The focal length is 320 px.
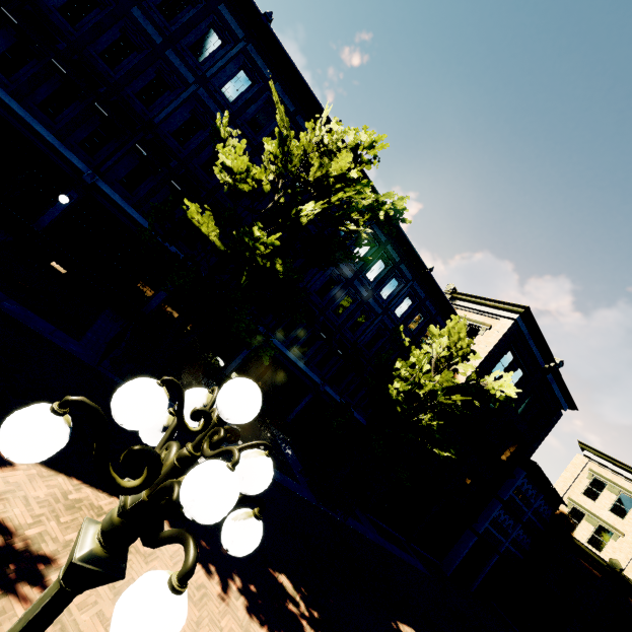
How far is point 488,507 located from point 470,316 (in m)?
13.6

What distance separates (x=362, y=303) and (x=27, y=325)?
15.3 meters

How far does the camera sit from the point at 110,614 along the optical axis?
4.25 meters

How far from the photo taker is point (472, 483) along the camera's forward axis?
21.9 meters

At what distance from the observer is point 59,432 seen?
142cm

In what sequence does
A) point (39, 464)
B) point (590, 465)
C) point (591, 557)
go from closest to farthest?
point (39, 464) → point (591, 557) → point (590, 465)

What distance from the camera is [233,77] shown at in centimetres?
1448

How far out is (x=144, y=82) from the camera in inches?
521

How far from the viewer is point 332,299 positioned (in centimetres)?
1878

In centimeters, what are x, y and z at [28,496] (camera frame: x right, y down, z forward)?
(-416, 262, 473)

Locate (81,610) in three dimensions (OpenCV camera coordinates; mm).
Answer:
(-2911, 3662, 4049)

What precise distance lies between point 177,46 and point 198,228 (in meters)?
10.3

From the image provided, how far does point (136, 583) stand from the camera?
45.4 inches

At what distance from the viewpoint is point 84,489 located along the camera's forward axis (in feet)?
18.2

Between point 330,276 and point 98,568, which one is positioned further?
point 330,276

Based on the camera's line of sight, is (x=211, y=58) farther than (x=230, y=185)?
Yes

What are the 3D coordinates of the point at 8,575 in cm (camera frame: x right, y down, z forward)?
(-356, 301, 378)

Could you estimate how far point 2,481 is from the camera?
4619 mm

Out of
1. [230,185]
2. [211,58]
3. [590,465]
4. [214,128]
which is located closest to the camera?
[230,185]

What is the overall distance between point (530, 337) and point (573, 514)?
17.3 metres

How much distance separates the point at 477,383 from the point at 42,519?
14.8 meters

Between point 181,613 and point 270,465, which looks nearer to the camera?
point 181,613

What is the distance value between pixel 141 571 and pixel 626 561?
32617 millimetres
